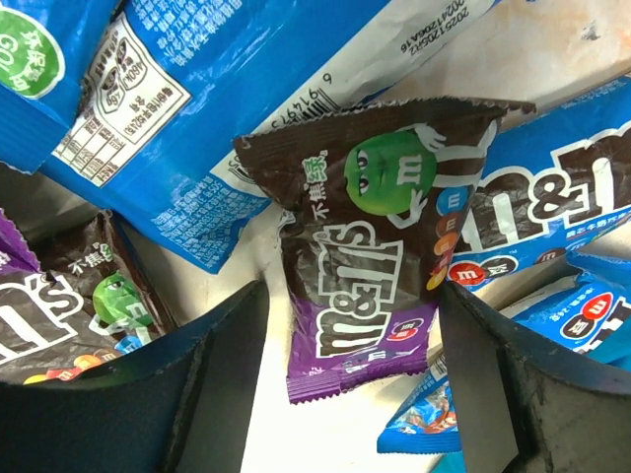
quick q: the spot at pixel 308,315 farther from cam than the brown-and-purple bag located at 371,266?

Yes

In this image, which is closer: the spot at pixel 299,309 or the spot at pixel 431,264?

spot at pixel 431,264

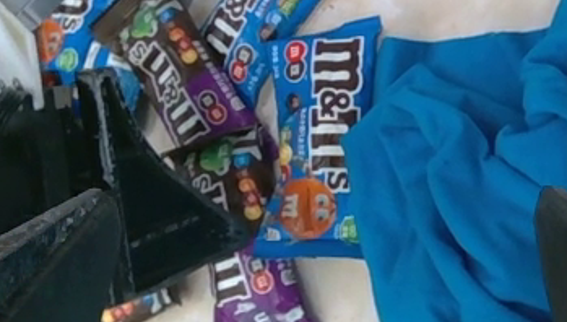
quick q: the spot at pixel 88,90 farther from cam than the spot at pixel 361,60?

No

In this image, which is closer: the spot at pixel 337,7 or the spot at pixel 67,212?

spot at pixel 67,212

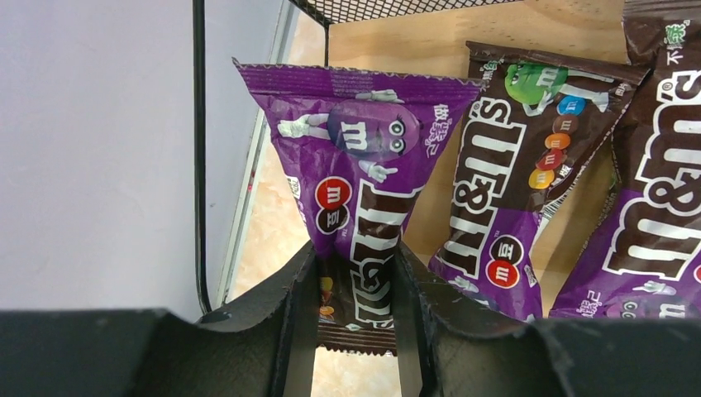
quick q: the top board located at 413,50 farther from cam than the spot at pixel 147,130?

No

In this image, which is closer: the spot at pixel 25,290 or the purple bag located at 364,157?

purple bag located at 364,157

